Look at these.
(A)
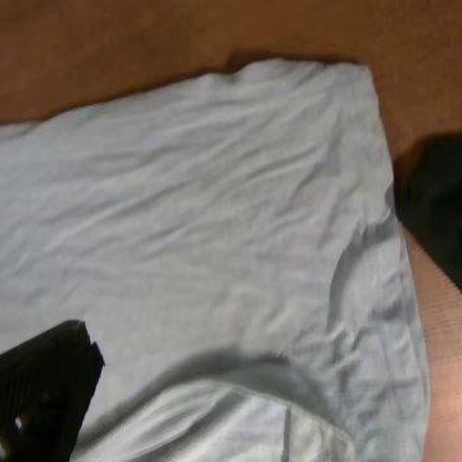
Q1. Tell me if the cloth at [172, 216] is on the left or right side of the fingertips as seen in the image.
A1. Left

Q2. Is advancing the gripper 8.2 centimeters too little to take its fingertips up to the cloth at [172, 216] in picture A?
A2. Yes

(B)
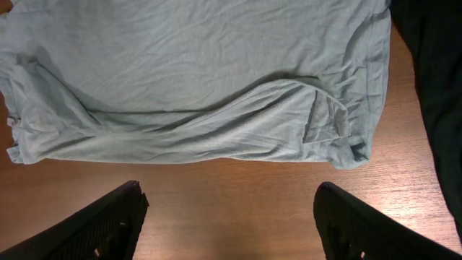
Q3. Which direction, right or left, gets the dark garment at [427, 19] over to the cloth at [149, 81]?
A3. Left

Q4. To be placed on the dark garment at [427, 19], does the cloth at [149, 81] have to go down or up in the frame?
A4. Up

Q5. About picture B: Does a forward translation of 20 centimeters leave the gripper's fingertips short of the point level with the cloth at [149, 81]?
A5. Yes

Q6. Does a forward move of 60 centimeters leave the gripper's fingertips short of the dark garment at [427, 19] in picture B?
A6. No

